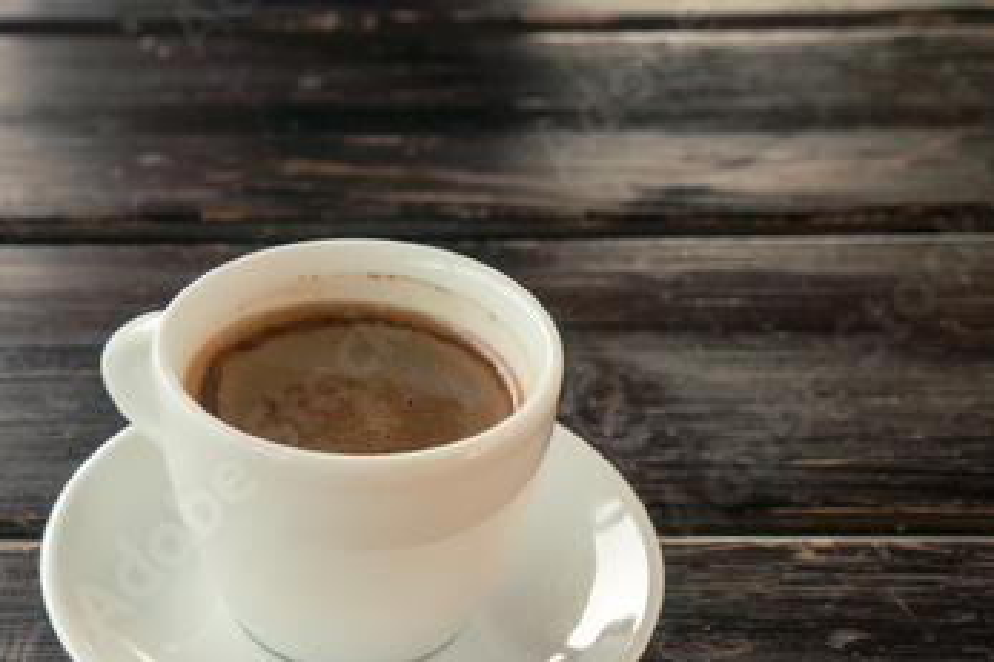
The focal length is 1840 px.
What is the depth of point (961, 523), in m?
0.45
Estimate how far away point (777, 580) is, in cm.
43.5
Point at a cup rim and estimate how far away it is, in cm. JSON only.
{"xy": [379, 459], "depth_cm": 36.6}
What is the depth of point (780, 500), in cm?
46.1
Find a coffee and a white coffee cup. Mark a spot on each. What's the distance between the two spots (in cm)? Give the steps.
Coffee: at (353, 379), depth ≈ 43.5 cm
White coffee cup: at (345, 508), depth ≈ 37.0 cm
Offset in the image plane ≈ 3.0 cm
Depth offset = 43.5 − 37.0 = 6.5 cm
Distance = √(offset in the image plane² + depth offset²) = √(3.0² + 6.5²) = 7.2 cm
